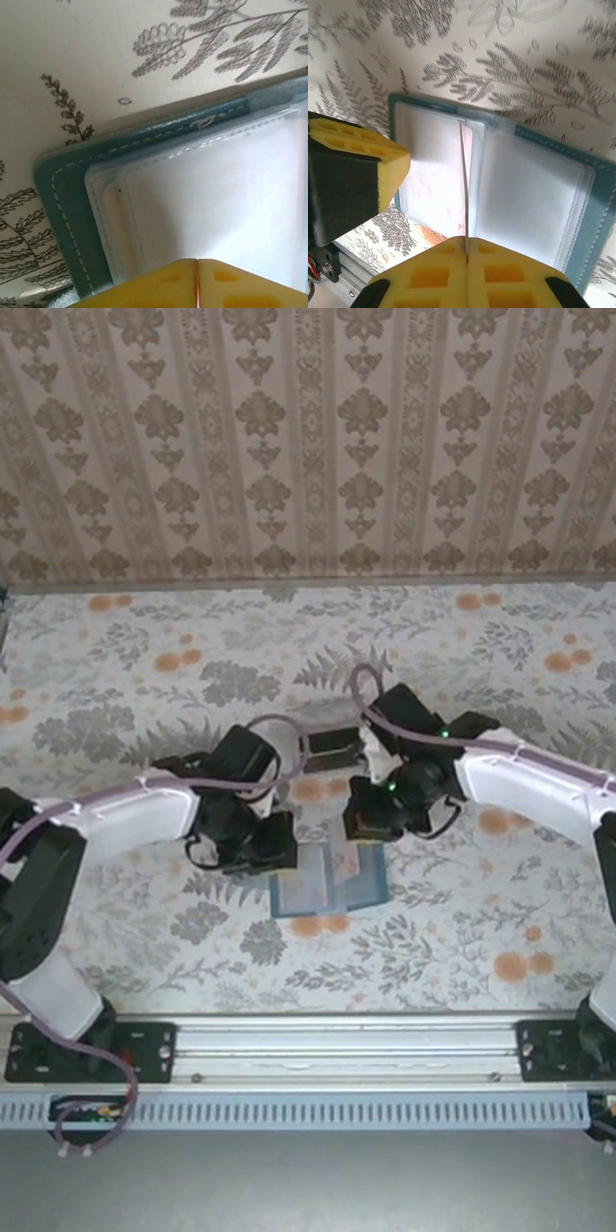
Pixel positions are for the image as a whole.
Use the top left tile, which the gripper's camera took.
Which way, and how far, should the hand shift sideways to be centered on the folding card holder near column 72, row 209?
Should be 3.1 centimeters to the left.

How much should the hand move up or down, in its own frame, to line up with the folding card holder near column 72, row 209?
Moving 2.1 centimeters up aligns it.

